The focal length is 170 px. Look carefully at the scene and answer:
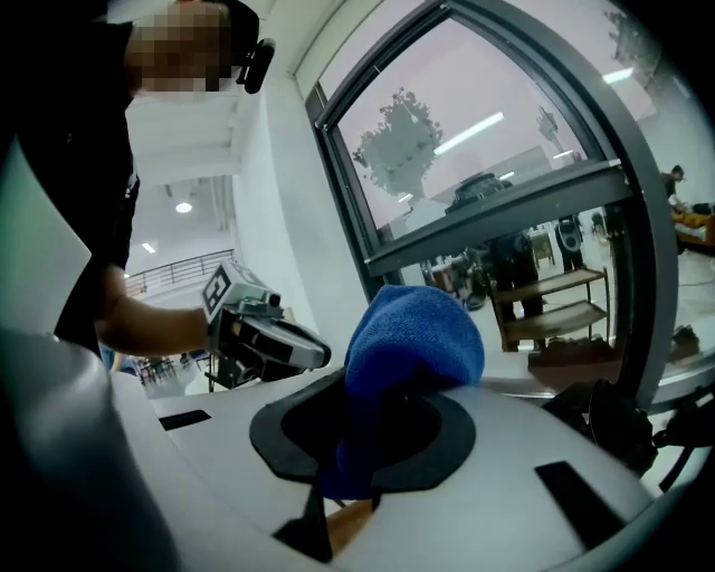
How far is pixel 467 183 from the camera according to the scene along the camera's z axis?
1.303ft

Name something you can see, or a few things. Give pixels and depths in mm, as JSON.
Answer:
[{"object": "soft blue cloth", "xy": [413, 334], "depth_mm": 74}]

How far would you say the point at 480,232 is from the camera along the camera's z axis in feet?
1.241

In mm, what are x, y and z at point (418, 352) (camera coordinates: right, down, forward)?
(25, 31, 72)

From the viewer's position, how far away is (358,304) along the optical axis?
0.693 m

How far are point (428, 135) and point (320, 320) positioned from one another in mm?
741

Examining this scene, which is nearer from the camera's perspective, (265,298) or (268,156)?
(265,298)

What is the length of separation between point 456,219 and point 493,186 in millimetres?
140

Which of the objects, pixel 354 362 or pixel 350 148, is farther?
pixel 350 148

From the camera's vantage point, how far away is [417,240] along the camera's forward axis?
519 millimetres

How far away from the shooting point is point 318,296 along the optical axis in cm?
60.3

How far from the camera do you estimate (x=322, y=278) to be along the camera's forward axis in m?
0.621

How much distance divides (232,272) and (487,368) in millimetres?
1014

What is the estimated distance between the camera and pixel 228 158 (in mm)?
1327

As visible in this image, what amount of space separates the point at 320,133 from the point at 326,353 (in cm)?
103.7

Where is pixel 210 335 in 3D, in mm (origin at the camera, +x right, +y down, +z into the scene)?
(-201, 66, 170)

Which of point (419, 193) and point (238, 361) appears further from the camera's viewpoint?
point (419, 193)

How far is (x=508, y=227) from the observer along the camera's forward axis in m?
0.323
